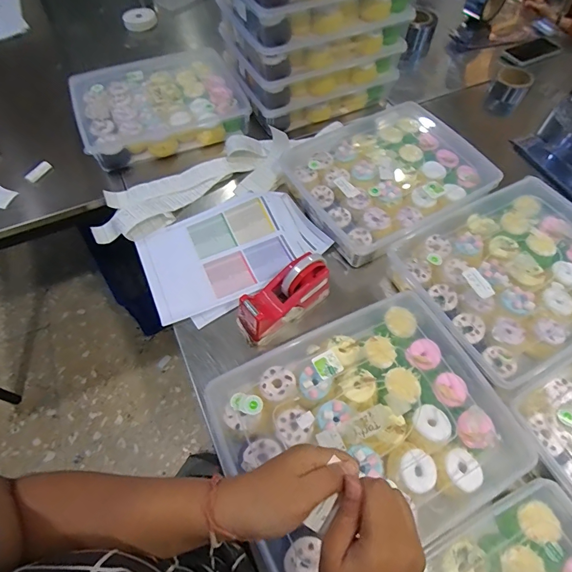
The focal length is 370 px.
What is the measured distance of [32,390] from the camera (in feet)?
4.19

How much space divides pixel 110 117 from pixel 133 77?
0.16m

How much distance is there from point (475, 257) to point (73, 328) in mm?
1385

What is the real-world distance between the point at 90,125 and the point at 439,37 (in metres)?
1.05

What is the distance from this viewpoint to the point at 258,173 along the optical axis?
79.0cm

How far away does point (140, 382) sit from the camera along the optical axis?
1.32 metres

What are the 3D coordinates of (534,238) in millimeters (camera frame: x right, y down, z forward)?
(442, -84, 655)

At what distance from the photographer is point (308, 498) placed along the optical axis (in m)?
0.27

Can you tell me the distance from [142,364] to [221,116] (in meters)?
0.93

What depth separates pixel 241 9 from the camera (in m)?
0.73

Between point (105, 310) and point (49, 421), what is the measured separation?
430 mm

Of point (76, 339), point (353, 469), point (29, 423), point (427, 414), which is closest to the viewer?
point (353, 469)

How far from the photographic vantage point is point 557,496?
463 mm

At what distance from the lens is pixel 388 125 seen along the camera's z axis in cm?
81.5

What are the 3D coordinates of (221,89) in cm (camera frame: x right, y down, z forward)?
(-15.4, -46.6, 87.3)

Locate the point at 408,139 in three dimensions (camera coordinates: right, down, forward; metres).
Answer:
(0.267, -0.321, 0.802)

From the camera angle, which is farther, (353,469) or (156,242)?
(156,242)

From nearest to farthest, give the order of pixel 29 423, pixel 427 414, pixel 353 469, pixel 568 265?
1. pixel 353 469
2. pixel 427 414
3. pixel 568 265
4. pixel 29 423

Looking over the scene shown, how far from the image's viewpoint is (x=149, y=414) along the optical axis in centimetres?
127.0

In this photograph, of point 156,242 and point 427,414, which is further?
point 156,242

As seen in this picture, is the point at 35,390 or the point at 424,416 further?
the point at 35,390

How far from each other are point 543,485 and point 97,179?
100.6cm

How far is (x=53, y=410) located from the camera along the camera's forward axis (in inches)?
49.38
